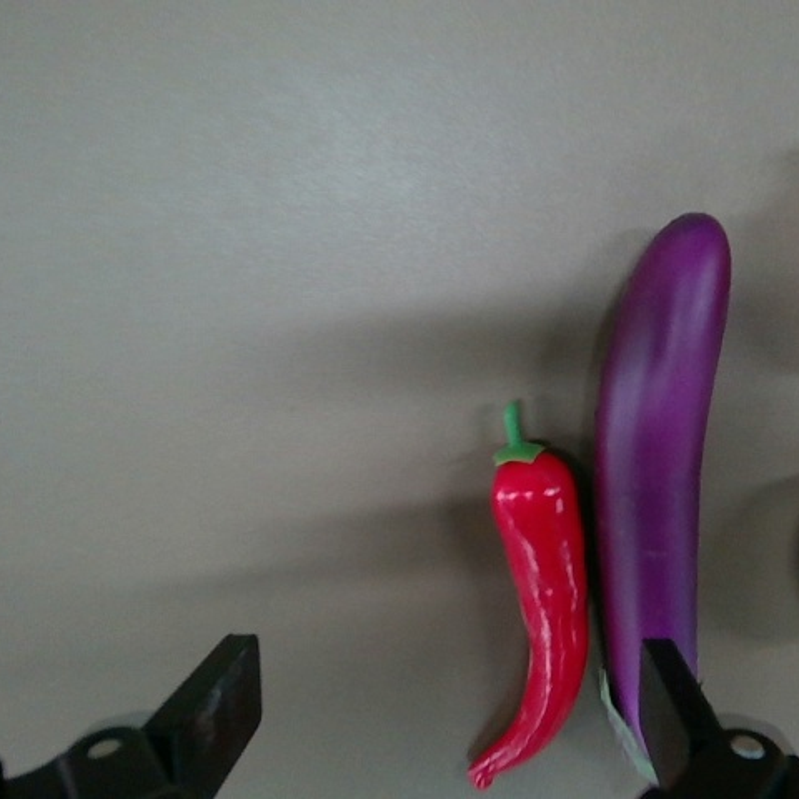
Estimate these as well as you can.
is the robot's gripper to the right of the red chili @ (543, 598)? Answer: no
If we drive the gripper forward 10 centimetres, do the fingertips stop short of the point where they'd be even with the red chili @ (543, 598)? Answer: no
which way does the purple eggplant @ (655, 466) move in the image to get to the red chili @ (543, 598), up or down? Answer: down
